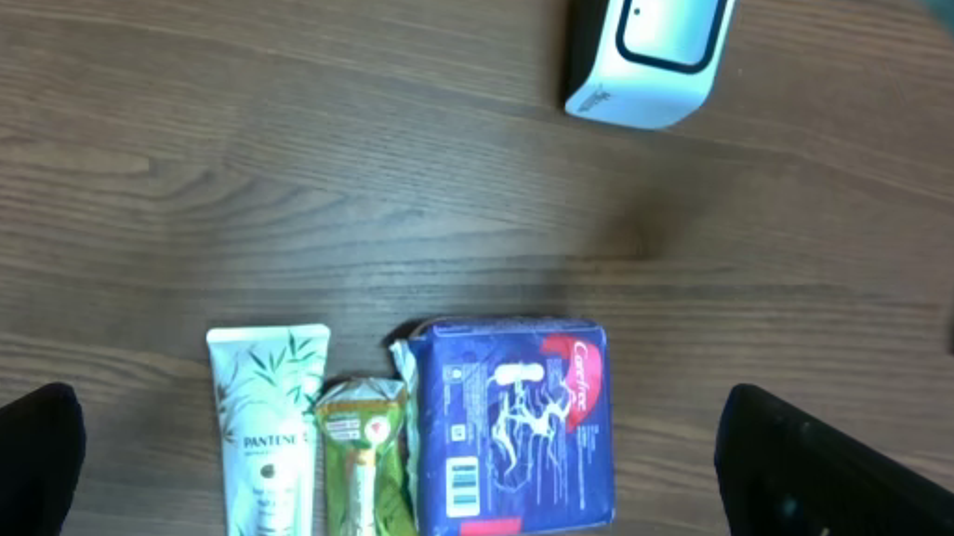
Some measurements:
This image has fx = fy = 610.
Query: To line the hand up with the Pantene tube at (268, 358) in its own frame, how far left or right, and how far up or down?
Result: The gripper should go 7.6cm to the left and 18.0cm down.
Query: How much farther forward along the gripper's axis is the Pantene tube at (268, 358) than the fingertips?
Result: Estimated 22.7cm.
